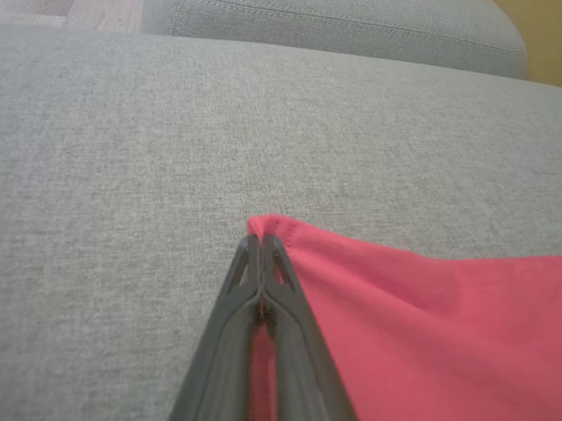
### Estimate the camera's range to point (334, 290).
about 4.2 inches

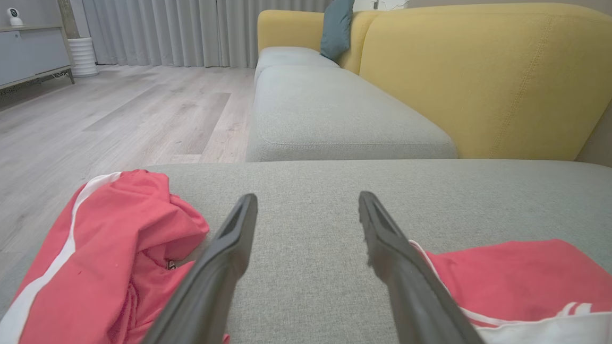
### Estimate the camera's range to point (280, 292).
about 8.9 inches

